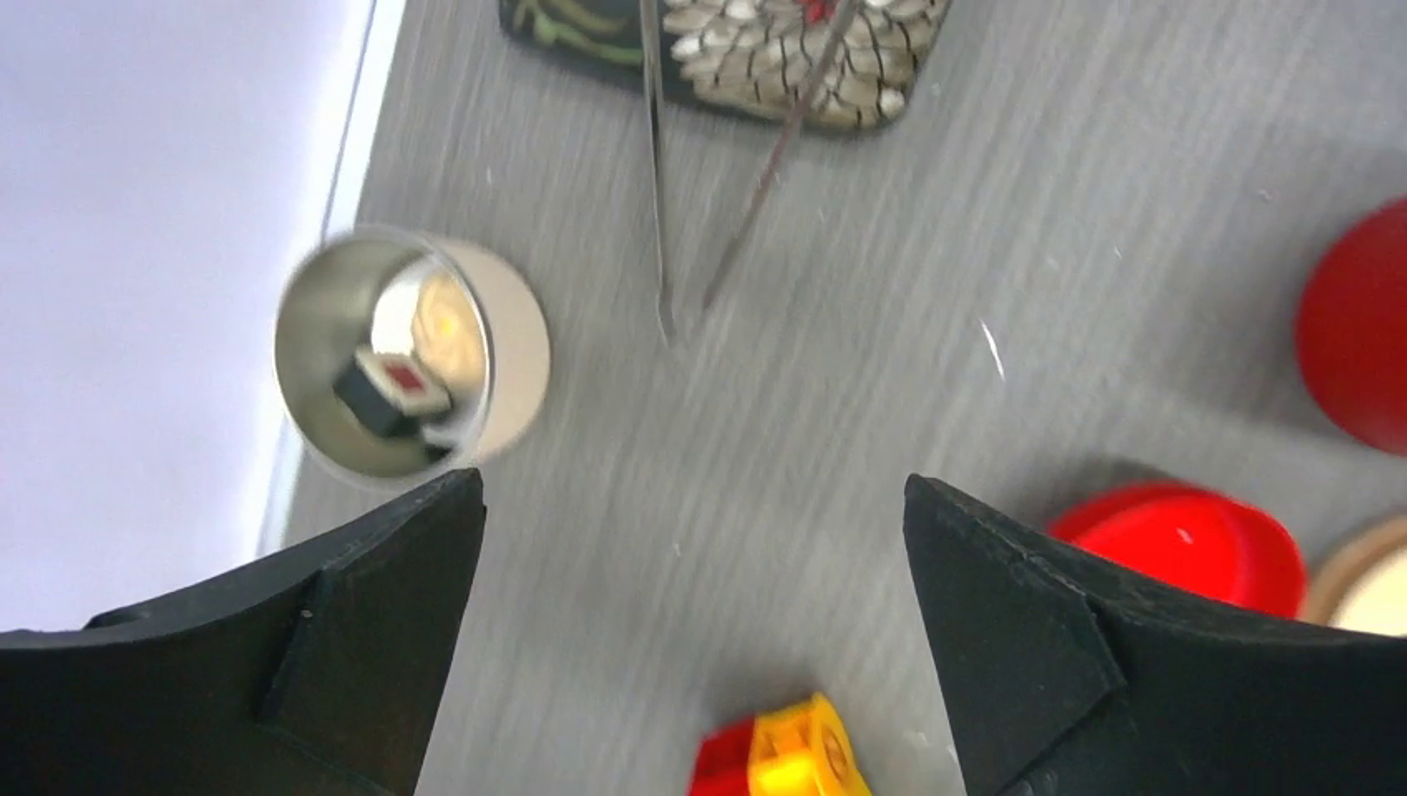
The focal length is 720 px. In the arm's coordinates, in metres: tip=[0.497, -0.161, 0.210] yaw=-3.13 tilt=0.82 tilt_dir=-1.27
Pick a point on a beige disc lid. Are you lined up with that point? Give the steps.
Beige disc lid: at (1356, 601)
Spot straight below the gripper: (821, 403)
Gap right in the image ≈ 0.208 m
Gap up in the image ≈ -0.071 m
Image right, in the arm's axes = (cos(yaw), sin(yaw)) = (cos(-3.13), sin(-3.13)) = (-1.000, -0.012)
Image up, in the arm's axes = (-sin(yaw), cos(yaw)) = (0.012, -1.000)
Move = gap right × image right + gap up × image up = 0.208 × (-1.000, -0.012) + (-0.071) × (0.012, -1.000) = (-0.209, 0.069) m
Target = tip + move = (0.497, -0.161) + (-0.209, 0.069) = (0.288, -0.092) m
Distance to move = √((-0.209)² + 0.069²) = 0.220 m
Lined up (within 0.02 m)? 0.220 ≥ 0.02, so no
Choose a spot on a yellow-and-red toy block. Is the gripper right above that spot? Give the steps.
Yellow-and-red toy block: at (774, 755)
Spot straight below the gripper: (821, 403)
Gap right in the image ≈ -0.014 m
Gap up in the image ≈ -0.154 m
Image right, in the arm's axes = (cos(yaw), sin(yaw)) = (cos(-3.13), sin(-3.13)) = (-1.000, -0.012)
Image up, in the arm's axes = (-sin(yaw), cos(yaw)) = (0.012, -1.000)
Move = gap right × image right + gap up × image up = -0.014 × (-1.000, -0.012) + (-0.154) × (0.012, -1.000) = (0.012, 0.154) m
Target = tip + move = (0.497, -0.161) + (0.012, 0.154) = (0.509, -0.007) m
Distance to move = √(0.012² + 0.154²) = 0.154 m
Lined up (within 0.02 m)? 0.154 ≥ 0.02, so no
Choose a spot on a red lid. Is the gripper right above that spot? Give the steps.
Red lid: at (1351, 327)
Spot straight below the gripper: (821, 403)
Gap right in the image ≈ 0.187 m
Gap up in the image ≈ 0.034 m
Image right, in the arm's axes = (cos(yaw), sin(yaw)) = (cos(-3.13), sin(-3.13)) = (-1.000, -0.012)
Image up, in the arm's axes = (-sin(yaw), cos(yaw)) = (0.012, -1.000)
Move = gap right × image right + gap up × image up = 0.187 × (-1.000, -0.012) + 0.034 × (0.012, -1.000) = (-0.187, -0.036) m
Target = tip + move = (0.497, -0.161) + (-0.187, -0.036) = (0.310, -0.197) m
Distance to move = √((-0.187)² + (-0.036)²) = 0.190 m
Lined up (within 0.02 m)? 0.190 ≥ 0.02, so no
